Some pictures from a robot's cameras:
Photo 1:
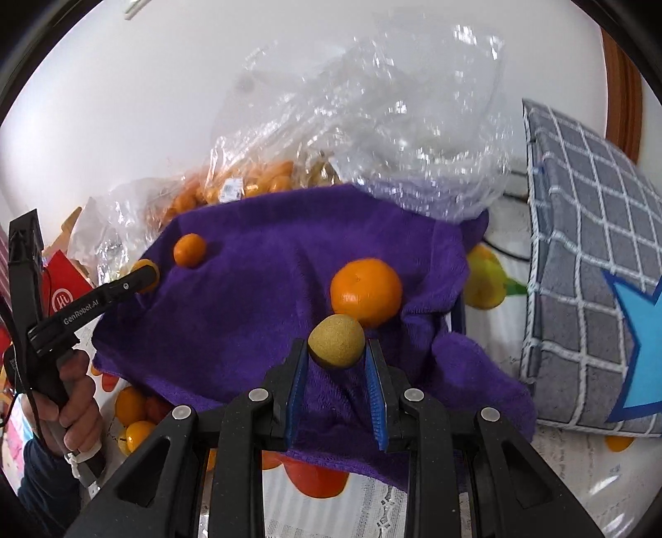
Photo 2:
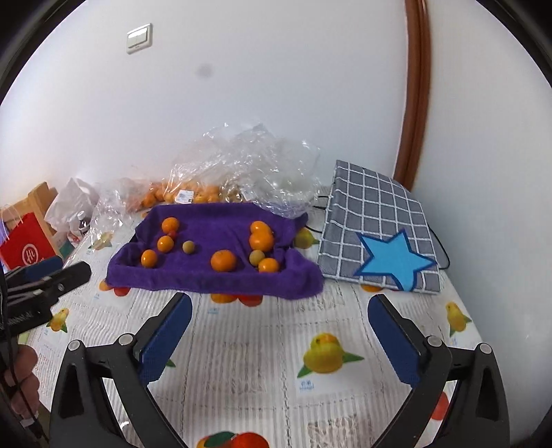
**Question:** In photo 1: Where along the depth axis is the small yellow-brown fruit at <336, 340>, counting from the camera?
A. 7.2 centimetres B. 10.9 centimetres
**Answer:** B.

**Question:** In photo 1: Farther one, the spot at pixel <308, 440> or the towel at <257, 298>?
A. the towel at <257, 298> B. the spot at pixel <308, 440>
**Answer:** A.

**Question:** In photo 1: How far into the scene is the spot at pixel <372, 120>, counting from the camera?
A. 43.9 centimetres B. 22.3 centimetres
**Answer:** B.

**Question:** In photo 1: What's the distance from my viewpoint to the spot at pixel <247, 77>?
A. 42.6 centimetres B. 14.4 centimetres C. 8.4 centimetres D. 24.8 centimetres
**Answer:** D.

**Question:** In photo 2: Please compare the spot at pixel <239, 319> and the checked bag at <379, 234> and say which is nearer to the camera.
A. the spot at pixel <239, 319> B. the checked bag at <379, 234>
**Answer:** A.

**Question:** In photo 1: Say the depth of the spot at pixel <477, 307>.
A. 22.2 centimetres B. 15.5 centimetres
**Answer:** B.

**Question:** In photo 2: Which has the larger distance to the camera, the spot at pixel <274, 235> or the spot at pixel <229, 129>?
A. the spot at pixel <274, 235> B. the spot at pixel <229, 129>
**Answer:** B.

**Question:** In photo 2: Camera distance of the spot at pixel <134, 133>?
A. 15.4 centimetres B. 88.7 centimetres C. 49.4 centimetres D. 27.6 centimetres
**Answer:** C.

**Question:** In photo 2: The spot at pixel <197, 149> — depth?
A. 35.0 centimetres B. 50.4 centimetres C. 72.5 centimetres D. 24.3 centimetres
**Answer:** B.

